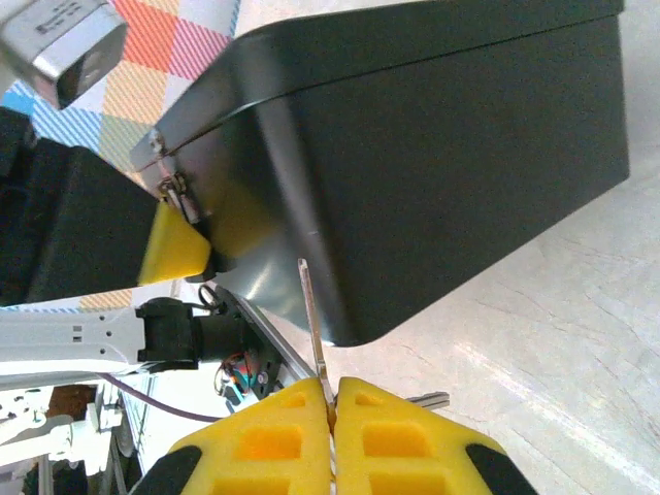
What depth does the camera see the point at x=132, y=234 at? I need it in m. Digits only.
0.152
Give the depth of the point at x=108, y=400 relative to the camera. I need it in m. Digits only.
1.217
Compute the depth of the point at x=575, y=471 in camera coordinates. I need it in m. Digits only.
0.226
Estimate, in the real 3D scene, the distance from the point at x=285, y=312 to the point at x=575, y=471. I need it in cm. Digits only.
20.3
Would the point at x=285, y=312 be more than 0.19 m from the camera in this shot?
Nope
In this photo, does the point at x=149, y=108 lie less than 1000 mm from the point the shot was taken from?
Yep
